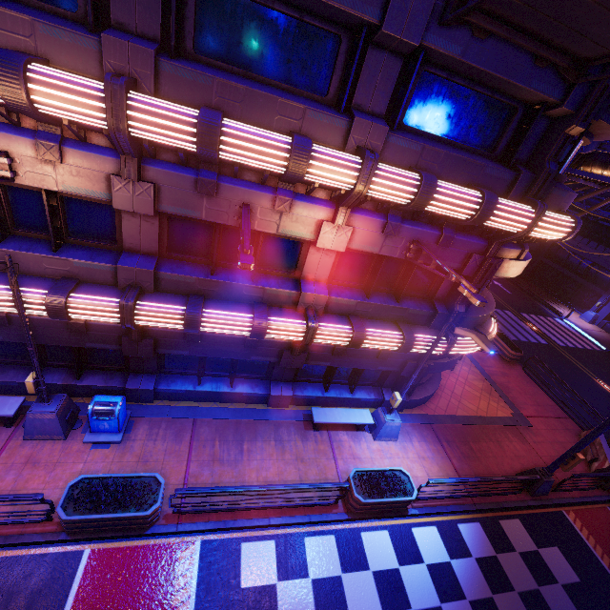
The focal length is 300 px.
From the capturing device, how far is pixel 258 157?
20.9 feet

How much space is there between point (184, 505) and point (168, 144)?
30.5ft

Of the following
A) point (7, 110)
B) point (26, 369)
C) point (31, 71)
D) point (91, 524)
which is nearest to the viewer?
point (31, 71)

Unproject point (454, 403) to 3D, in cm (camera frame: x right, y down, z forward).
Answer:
(743, 491, 1520)

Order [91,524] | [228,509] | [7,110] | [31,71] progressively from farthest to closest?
1. [228,509]
2. [91,524]
3. [7,110]
4. [31,71]

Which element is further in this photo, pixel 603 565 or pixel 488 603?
pixel 603 565

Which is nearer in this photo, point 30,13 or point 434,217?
point 30,13

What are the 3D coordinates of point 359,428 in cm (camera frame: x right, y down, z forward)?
(218, 492, 1215)

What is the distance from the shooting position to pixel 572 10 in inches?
212

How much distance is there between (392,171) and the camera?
276 inches

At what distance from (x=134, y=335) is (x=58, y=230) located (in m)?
3.29

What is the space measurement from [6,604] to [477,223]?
14.0m

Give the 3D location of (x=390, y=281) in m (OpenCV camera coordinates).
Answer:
(2.97, -0.81, 10.62)

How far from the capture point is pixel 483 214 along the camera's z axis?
7848 millimetres

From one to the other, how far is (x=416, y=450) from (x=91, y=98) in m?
14.3

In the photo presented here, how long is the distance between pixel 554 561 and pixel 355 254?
1226 cm

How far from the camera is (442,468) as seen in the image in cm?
1189

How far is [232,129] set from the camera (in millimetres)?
6008

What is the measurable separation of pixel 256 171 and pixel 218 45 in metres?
2.51

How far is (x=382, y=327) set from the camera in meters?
10.3

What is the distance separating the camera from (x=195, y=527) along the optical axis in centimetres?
826

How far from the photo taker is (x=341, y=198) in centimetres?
770

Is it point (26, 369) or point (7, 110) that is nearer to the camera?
point (7, 110)
